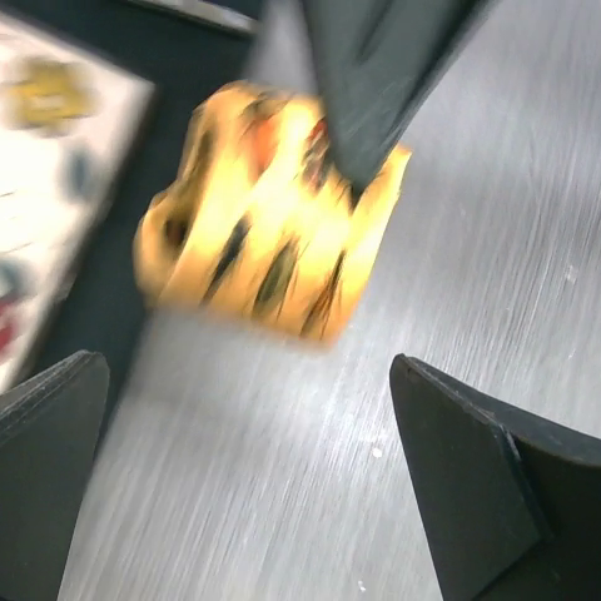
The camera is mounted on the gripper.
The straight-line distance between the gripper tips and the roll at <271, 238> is 3.8 cm.
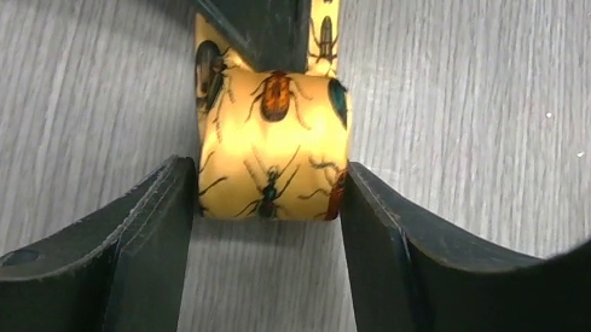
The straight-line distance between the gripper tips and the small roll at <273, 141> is 3.5 cm.
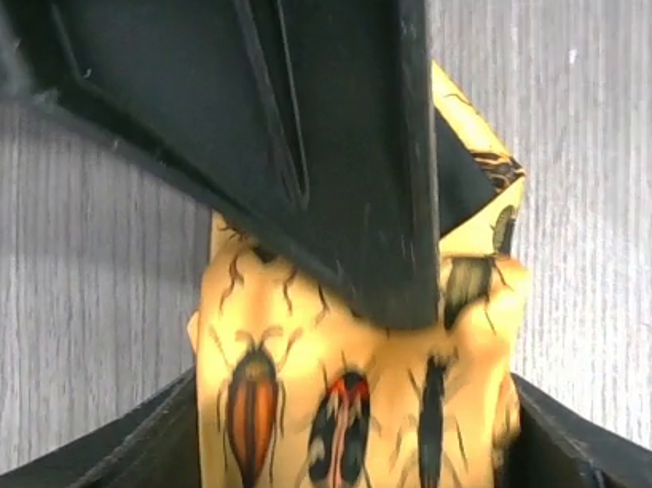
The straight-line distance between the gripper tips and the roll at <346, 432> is 3.6 cm.
